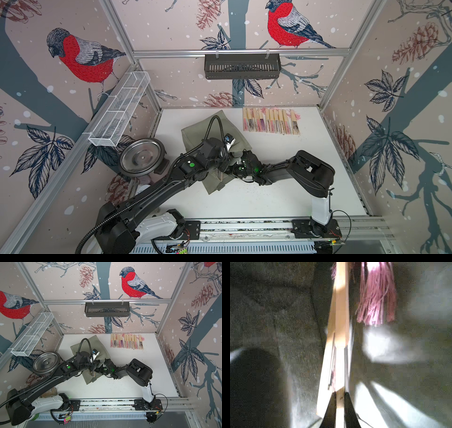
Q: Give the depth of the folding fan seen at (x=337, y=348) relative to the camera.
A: 78 millimeters.
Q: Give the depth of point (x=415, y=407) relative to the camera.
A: 68 millimeters.
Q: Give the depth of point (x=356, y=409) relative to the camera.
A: 125 millimeters.
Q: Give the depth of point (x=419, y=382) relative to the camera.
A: 64 millimeters.
